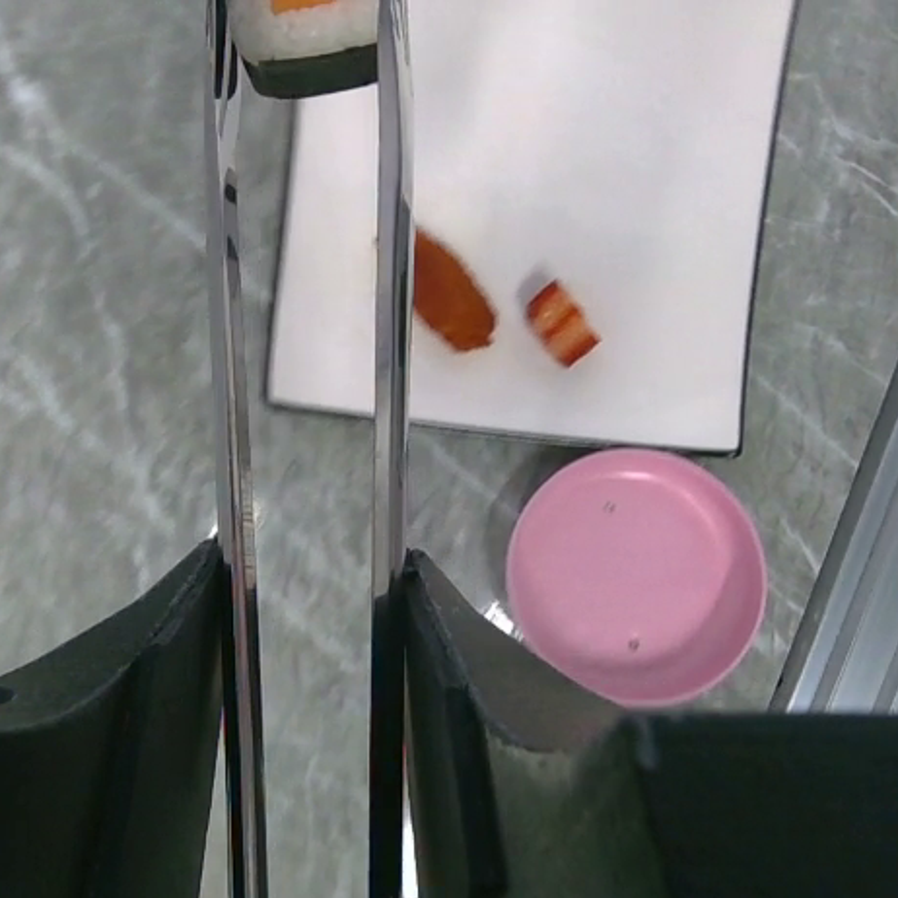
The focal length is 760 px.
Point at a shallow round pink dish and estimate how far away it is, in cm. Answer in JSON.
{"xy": [634, 572], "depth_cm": 35.4}
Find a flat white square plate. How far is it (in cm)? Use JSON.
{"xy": [644, 175], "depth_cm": 34.2}
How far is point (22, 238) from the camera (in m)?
0.359
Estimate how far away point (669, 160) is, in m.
0.340
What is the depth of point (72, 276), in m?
0.360
